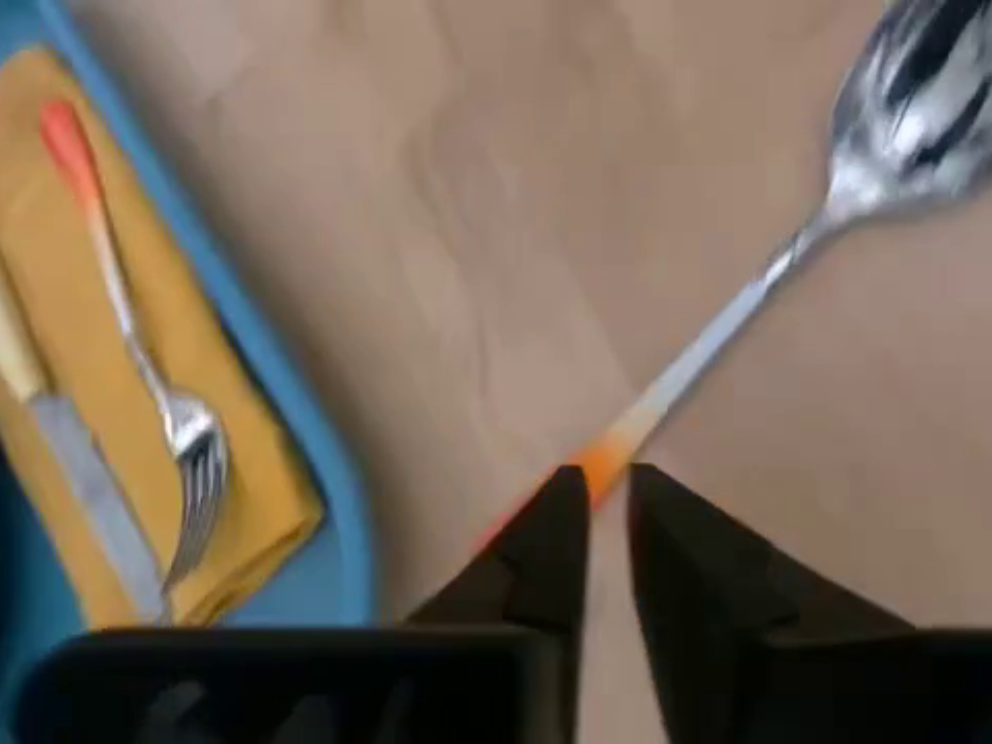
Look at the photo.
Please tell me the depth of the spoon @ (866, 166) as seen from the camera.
Measured from the camera, the spoon @ (866, 166) is 14.9 cm away.
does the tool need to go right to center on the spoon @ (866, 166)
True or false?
true
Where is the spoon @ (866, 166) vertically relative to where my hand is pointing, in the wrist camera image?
The up/down move of the end effector in its own frame that lines it up with the spoon @ (866, 166) is 4.7 cm up.
